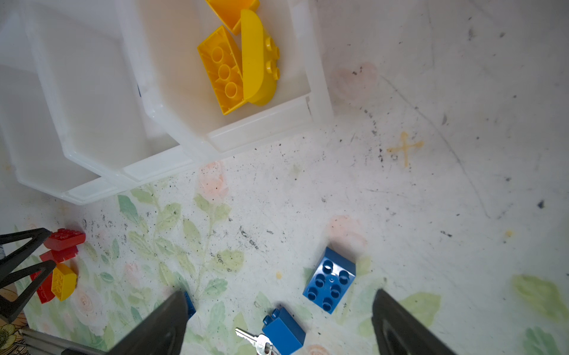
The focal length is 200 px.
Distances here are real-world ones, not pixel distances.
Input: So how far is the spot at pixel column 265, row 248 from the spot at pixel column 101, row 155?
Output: 19.5 cm
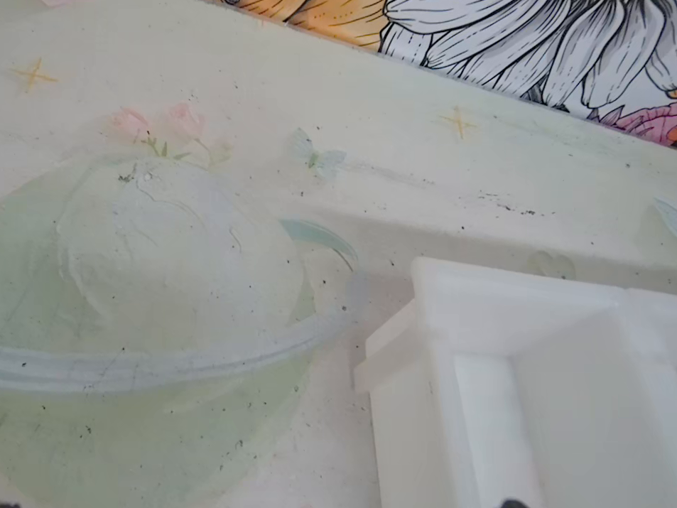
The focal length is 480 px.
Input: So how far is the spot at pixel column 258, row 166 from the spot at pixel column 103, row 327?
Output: 14.4 cm
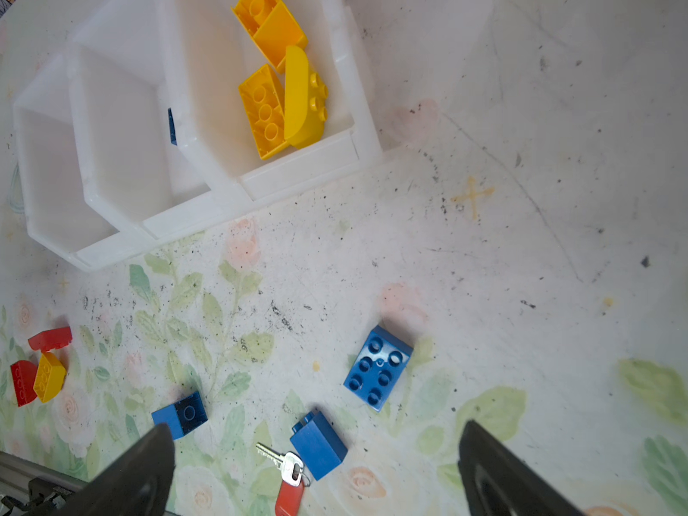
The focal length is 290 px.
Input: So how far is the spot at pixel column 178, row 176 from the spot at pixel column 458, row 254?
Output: 28.3 cm
